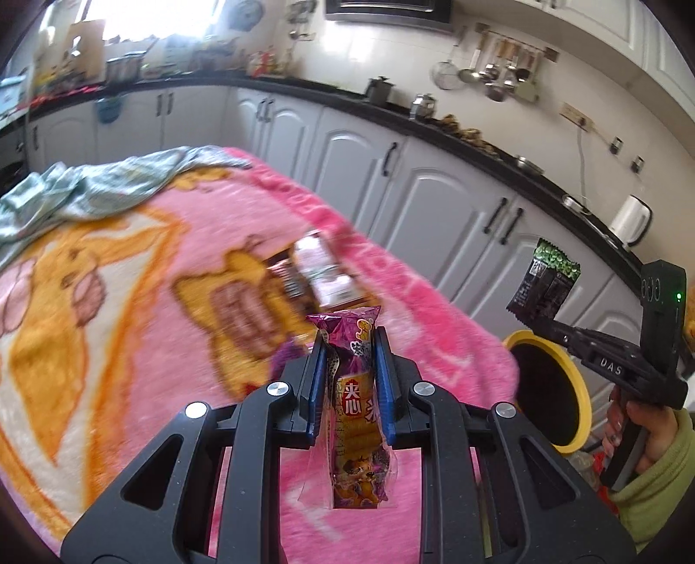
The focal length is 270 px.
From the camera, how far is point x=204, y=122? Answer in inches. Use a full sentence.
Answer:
The depth of point x=204, y=122 is 49.2 in.
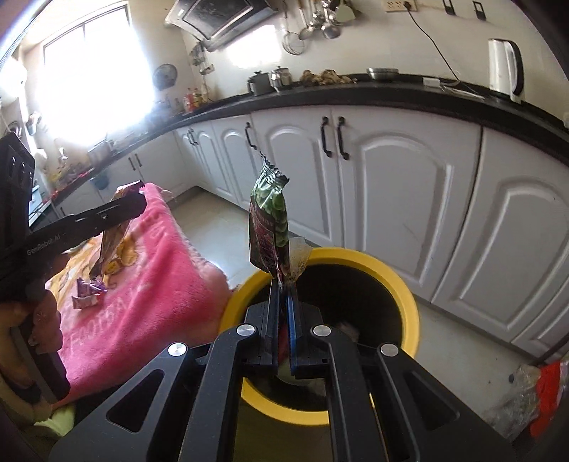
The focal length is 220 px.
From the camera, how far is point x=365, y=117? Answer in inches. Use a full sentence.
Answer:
The depth of point x=365, y=117 is 18.1 in.
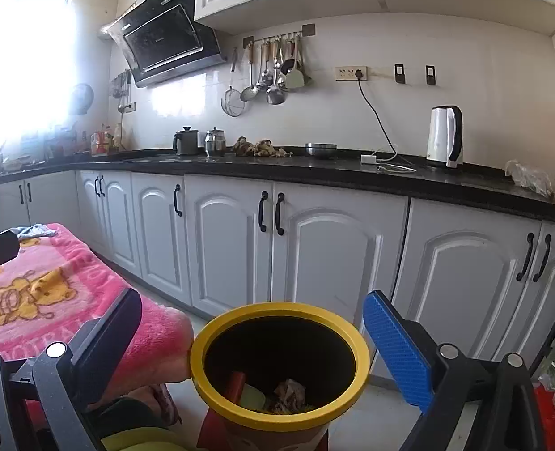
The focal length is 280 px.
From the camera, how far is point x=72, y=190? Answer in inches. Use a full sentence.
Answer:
The depth of point x=72, y=190 is 61.3 in.
